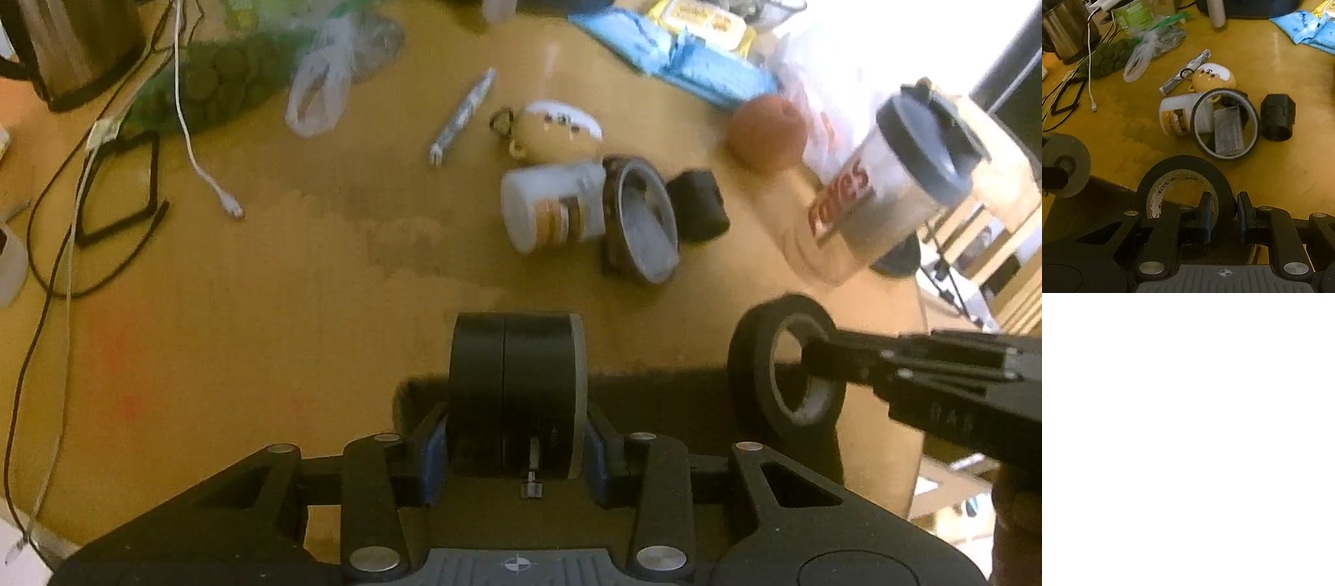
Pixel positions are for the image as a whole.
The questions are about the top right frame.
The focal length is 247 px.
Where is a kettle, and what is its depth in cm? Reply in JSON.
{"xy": [1060, 15], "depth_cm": 51.6}
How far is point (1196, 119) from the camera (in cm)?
28.8
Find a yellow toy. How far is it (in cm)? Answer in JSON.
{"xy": [1211, 77], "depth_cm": 34.6}
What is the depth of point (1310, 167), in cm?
28.1
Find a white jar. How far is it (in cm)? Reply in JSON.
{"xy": [1175, 117], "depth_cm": 30.8}
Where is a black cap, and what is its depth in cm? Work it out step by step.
Location: (1277, 117)
Endpoints: (1277, 94), (1277, 141)
Apparent span = 141 - 94 = 47 px
True span ~ 6.0 cm
Depth = focal length * true span / apparent span = 247 * 6.0 / 47 = 31.5 cm
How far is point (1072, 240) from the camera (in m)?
0.062
